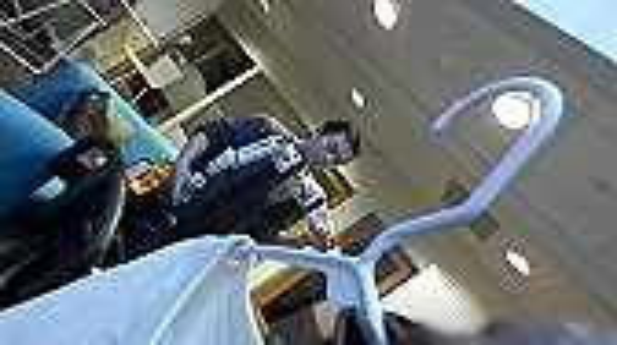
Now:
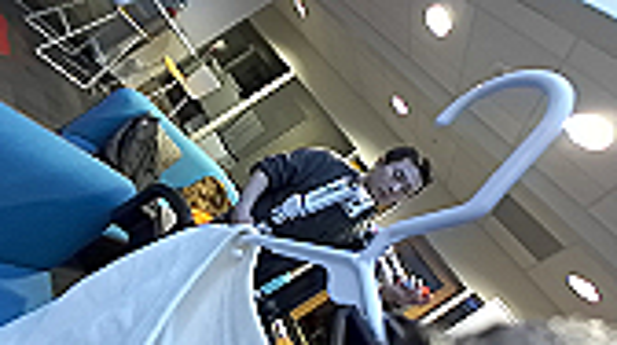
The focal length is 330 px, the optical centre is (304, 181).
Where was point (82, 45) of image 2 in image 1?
[36, 31]
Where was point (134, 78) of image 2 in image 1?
[92, 67]
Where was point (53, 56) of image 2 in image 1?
[0, 40]
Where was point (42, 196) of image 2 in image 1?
out of view
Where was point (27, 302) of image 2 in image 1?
out of view
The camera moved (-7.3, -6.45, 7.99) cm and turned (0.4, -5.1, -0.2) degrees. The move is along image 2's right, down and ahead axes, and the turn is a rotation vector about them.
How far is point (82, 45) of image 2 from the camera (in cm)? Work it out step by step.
Match in image 1: (36, 31)
Lens distortion: small
With the camera's turn undone = (36, 31) rotated by (-0.4, 5.1, 0.2) degrees = (83, 42)
Shift in y = 42 - 45 = -3 px, too small to triangulate
Estimated depth ≈ 301.2 cm
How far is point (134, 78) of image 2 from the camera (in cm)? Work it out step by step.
Match in image 1: (92, 67)
Lens distortion: small
With the camera's turn undone = (92, 67) rotated by (-0.4, 5.1, 0.2) degrees = (132, 75)
Shift in y = 75 - 78 = -3 px, too small to triangulate
Estimated depth ≈ 334.2 cm
